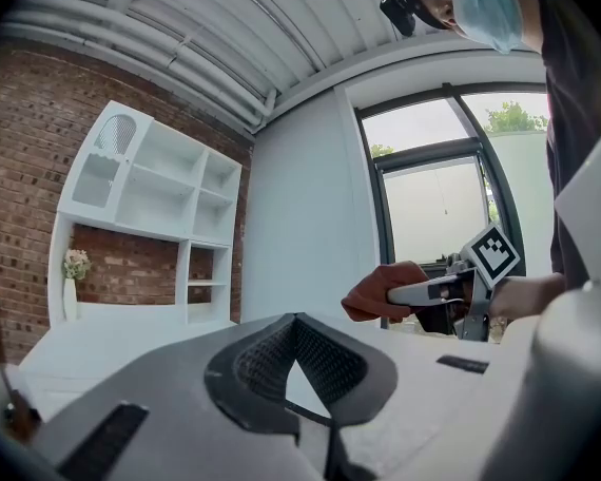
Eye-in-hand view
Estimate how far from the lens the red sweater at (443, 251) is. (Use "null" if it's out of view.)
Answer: null
Estimate the camera's range to the spot at pixel (228, 225).
Answer: 108.0 cm
Find any cloth and give the pixel. (Use "null" if it's out of view.)
Answer: (375, 292)
